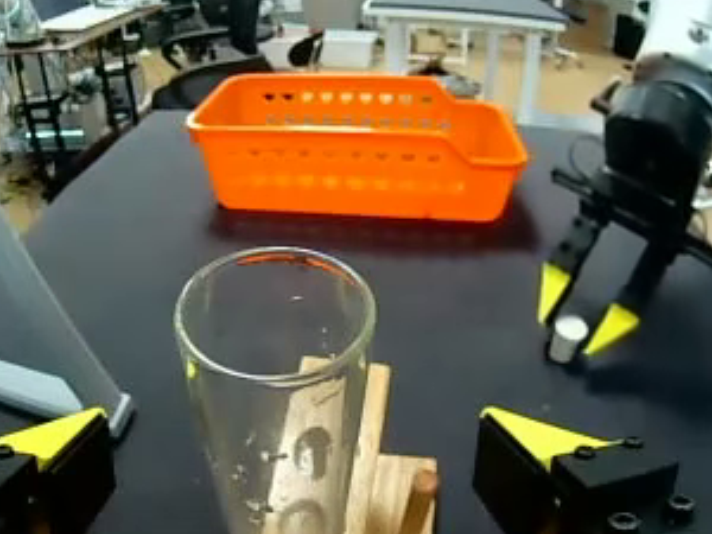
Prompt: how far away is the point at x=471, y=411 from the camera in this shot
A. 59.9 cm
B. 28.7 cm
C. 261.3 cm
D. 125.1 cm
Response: B. 28.7 cm

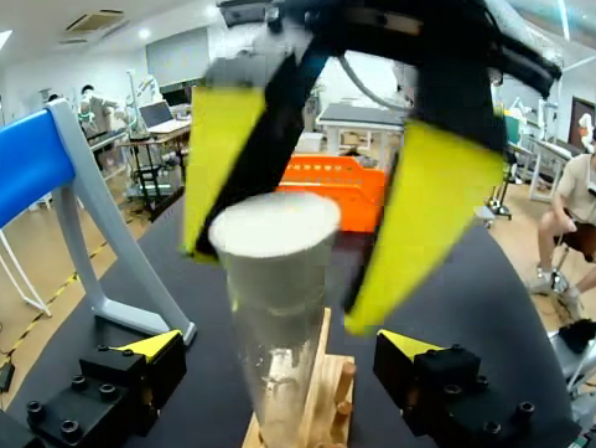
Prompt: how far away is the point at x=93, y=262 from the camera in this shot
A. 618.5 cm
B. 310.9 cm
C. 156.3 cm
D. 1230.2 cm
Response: C. 156.3 cm

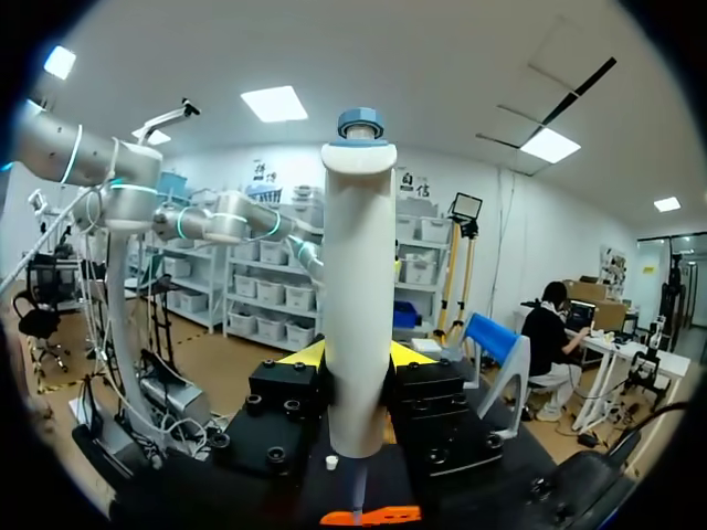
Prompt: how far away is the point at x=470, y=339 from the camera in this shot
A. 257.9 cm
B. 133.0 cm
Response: A. 257.9 cm

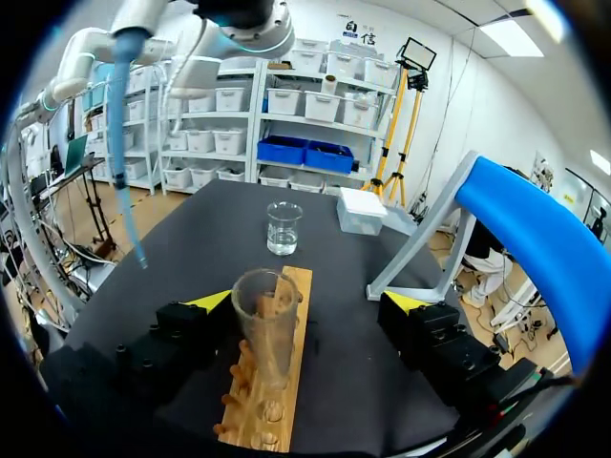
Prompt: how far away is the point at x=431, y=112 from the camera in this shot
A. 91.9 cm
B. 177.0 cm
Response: B. 177.0 cm

